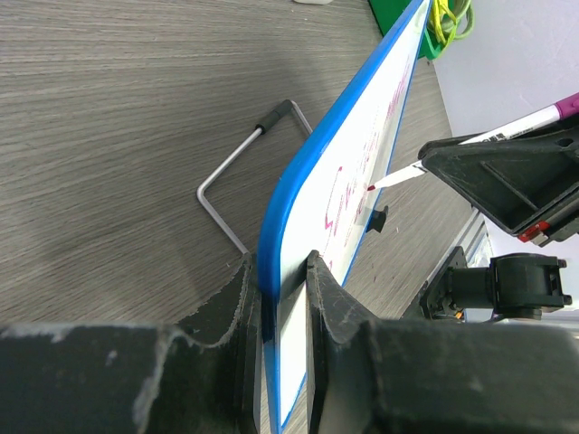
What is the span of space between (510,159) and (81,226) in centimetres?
26.4

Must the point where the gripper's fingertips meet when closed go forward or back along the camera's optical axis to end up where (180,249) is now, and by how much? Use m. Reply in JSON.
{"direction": "forward", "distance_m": 0.089}

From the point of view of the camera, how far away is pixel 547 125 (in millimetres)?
227

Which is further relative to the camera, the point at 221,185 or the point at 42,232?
the point at 221,185

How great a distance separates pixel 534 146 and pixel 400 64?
0.097 metres

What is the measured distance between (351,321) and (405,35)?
0.189m

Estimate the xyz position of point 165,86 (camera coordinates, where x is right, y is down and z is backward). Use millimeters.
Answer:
(-88, -93, -247)

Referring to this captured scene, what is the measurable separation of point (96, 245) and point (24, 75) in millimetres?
97

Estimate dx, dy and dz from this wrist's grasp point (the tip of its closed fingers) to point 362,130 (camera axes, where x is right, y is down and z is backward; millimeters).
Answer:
(38, -61, -21)

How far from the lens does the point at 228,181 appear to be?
0.276m

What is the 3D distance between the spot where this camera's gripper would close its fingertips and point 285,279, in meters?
0.034

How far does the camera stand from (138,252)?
21.6 centimetres

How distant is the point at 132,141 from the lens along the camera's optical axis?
22.4cm

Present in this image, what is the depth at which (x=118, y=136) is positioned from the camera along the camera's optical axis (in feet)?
0.716

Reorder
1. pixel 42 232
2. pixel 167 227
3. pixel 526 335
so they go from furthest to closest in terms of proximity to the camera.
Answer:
pixel 167 227
pixel 42 232
pixel 526 335

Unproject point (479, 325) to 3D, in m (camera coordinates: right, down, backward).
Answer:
(0.019, 0.010, -0.035)

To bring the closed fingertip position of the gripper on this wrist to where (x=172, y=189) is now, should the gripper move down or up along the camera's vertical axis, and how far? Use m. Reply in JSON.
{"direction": "up", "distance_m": 0.038}

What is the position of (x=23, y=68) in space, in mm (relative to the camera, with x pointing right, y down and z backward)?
(-142, -80, -186)

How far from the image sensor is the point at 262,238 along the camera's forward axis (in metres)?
0.100

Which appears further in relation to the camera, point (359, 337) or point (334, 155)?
point (334, 155)

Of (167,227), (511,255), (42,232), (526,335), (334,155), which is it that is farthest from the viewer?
(511,255)

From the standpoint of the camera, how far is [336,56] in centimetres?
42.5

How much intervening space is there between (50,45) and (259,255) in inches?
7.55

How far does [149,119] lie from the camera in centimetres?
23.5

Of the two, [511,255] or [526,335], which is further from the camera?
[511,255]

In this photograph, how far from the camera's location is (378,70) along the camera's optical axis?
15.9cm

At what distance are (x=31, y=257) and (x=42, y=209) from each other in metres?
0.025
